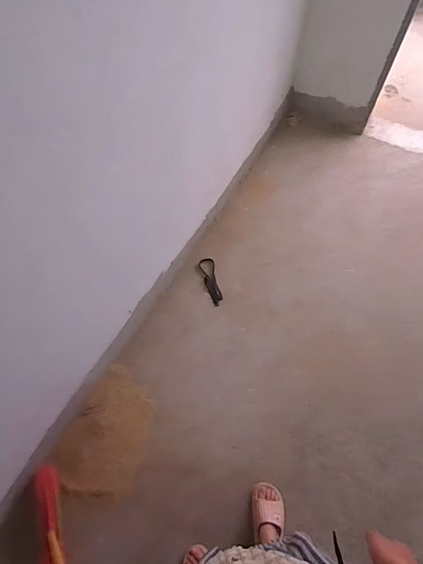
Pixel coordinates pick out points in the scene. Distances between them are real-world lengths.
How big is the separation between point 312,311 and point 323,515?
2.942 ft

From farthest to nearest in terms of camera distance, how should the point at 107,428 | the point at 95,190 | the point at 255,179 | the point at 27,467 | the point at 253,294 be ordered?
1. the point at 255,179
2. the point at 253,294
3. the point at 107,428
4. the point at 27,467
5. the point at 95,190

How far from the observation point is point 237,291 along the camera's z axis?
1.86 m

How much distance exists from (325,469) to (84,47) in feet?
5.25

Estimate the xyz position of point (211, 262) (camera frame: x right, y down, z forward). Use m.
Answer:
(-0.001, -0.109, 1.941)

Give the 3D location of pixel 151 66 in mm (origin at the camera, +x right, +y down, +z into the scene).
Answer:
(-182, -650, 1048)

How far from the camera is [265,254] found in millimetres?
2011

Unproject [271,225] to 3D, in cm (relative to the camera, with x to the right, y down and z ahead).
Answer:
(37.3, -35.3, 215.6)

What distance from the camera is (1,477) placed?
121.9 centimetres

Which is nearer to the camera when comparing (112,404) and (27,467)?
(27,467)

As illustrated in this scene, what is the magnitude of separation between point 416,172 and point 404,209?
0.49 metres

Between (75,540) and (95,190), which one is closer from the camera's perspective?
(95,190)

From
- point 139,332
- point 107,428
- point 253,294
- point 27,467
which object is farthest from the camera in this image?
point 253,294

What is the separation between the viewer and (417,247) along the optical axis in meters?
1.92

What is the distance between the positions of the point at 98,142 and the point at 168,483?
1299 millimetres

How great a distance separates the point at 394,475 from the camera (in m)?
1.34

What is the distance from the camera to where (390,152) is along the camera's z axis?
2.47 meters

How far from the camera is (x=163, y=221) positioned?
1498 millimetres

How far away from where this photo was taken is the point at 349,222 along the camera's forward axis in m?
2.14

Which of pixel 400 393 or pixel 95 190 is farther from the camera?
pixel 400 393

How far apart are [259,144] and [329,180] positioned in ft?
1.80

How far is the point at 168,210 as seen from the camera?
1498 millimetres

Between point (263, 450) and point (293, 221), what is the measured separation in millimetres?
1338
